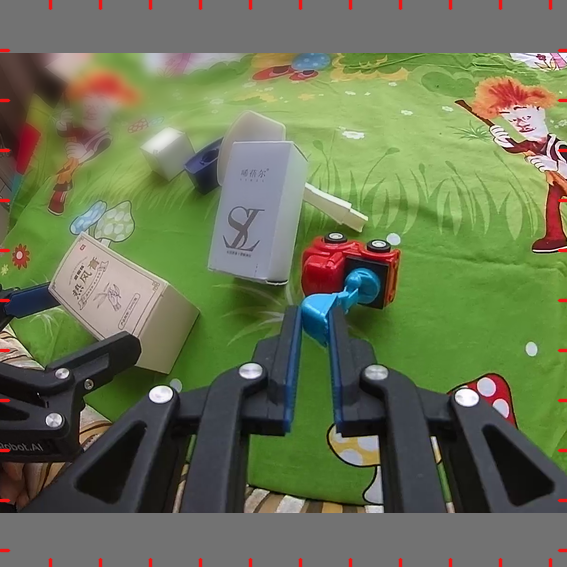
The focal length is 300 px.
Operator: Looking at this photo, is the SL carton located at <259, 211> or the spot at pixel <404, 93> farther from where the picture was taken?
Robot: Of the pair the SL carton located at <259, 211> and the spot at pixel <404, 93>, the one farther out is the spot at pixel <404, 93>.
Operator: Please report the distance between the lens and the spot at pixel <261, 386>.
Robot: The scene depth at the spot at pixel <261, 386> is 7.7 centimeters.
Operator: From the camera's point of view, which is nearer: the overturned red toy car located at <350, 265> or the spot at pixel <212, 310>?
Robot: From the camera's viewpoint, the closer of the overturned red toy car located at <350, 265> and the spot at pixel <212, 310> is the overturned red toy car located at <350, 265>.
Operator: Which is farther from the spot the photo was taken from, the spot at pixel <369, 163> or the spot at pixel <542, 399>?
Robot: Of the spot at pixel <369, 163> and the spot at pixel <542, 399>, the one farther from the camera is the spot at pixel <369, 163>.
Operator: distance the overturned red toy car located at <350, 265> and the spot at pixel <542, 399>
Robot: The 3D distance between the overturned red toy car located at <350, 265> and the spot at pixel <542, 399> comes to 15.1 centimeters.
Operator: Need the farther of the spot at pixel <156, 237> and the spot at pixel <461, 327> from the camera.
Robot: Between the spot at pixel <156, 237> and the spot at pixel <461, 327>, the one lying at greater depth is the spot at pixel <156, 237>.
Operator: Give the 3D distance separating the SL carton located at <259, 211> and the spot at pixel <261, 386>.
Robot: Between the SL carton located at <259, 211> and the spot at pixel <261, 386>, the distance is 11.0 centimeters.
